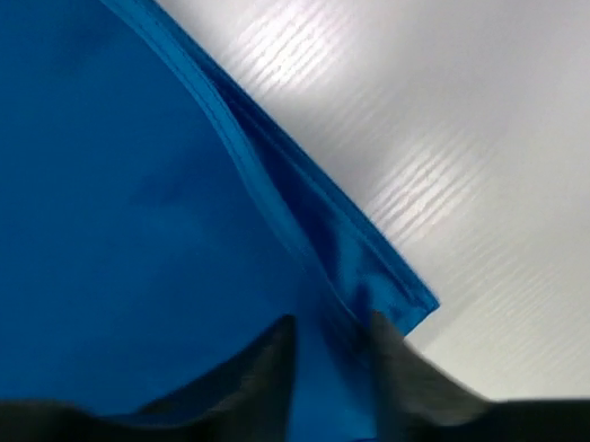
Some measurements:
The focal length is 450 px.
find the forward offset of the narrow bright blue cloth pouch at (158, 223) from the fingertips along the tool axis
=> roughly 1.6 inches
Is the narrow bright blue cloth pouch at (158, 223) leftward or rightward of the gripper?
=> left
